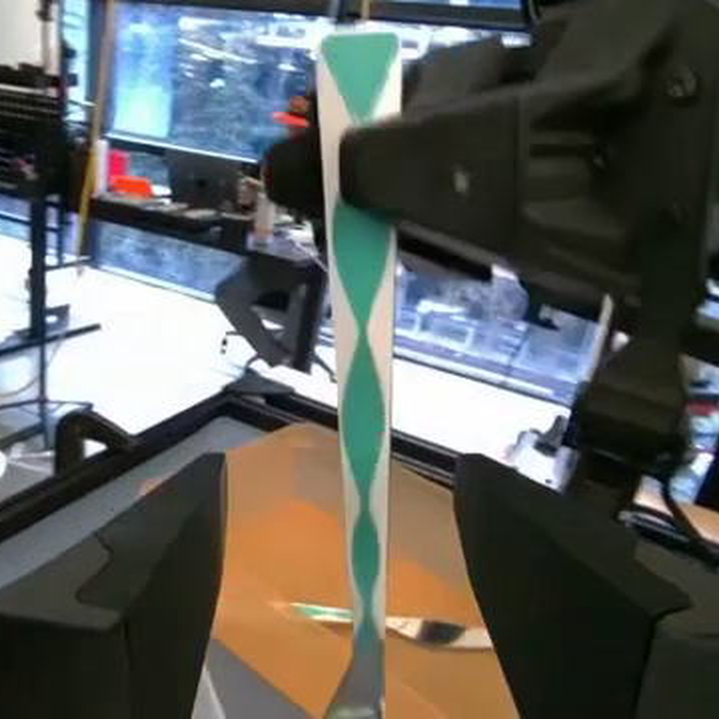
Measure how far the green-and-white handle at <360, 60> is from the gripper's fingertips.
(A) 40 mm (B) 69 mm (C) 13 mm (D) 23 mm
B
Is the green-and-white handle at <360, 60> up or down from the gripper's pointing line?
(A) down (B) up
B
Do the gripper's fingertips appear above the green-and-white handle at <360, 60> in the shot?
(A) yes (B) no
B
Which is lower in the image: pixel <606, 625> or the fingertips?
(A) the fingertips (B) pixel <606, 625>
B
